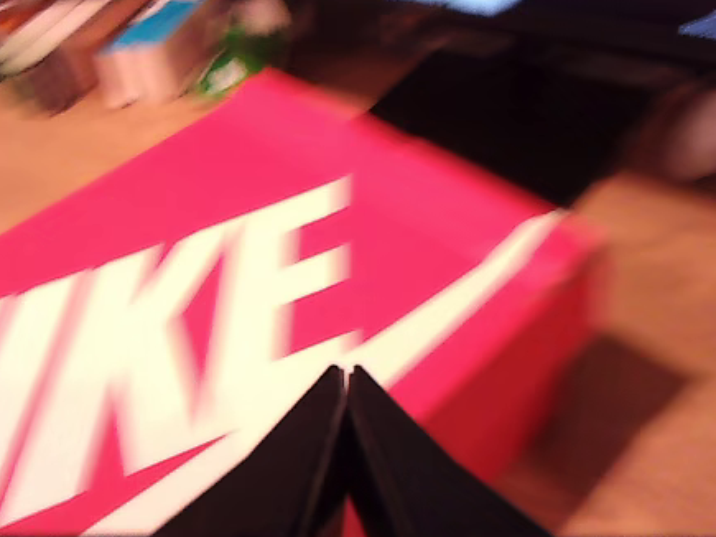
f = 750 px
What's the distance from my viewpoint to point (9, 74), in millimeters? No need to be exact.
639
At what distance from the camera does point (451, 317) appear, in millimeters? No need to be exact.
274
how far between point (92, 438) and point (404, 246)
(Unit: millimeters) No need to be exact.
136
